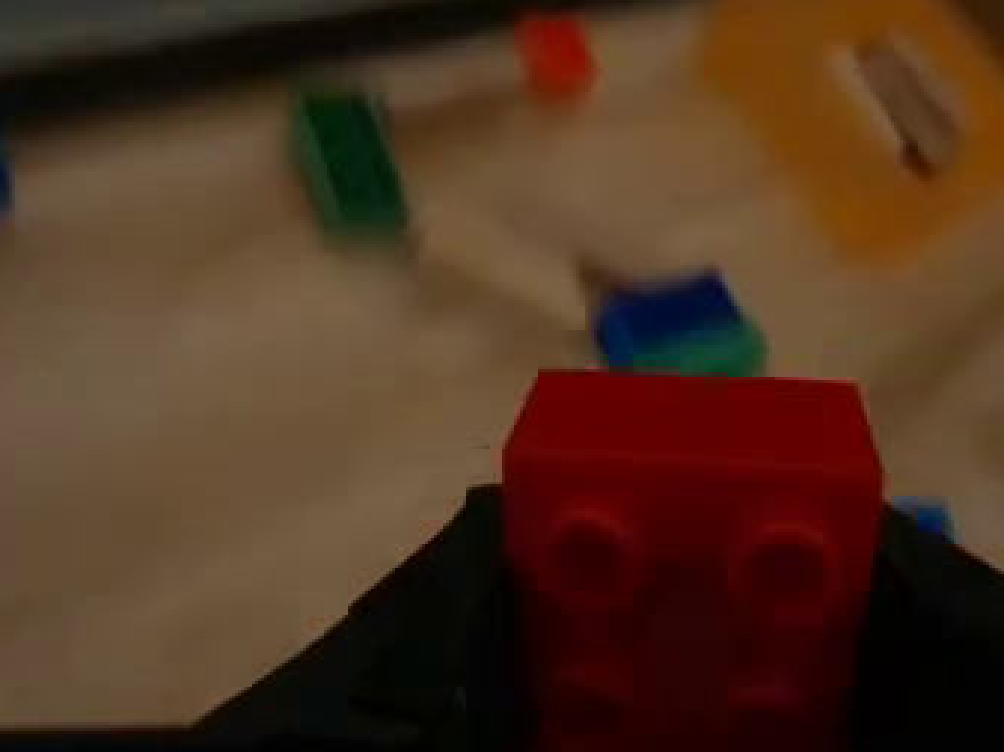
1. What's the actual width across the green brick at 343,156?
Somewhere near 3.8 cm.
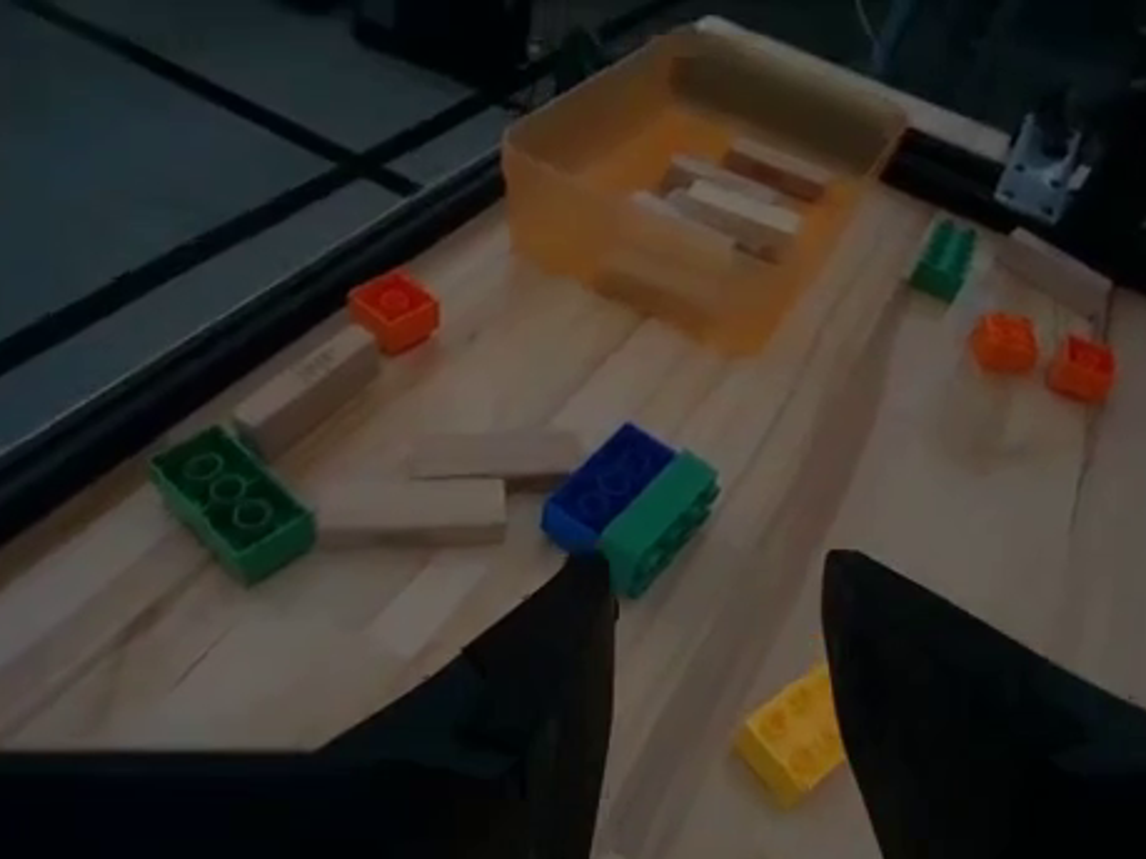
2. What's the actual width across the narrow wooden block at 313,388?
Somewhere near 2.7 cm.
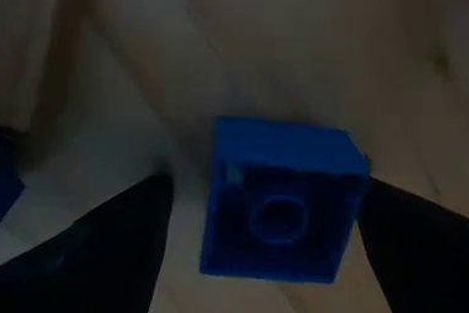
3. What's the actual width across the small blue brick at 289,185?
Somewhere near 3.2 cm.
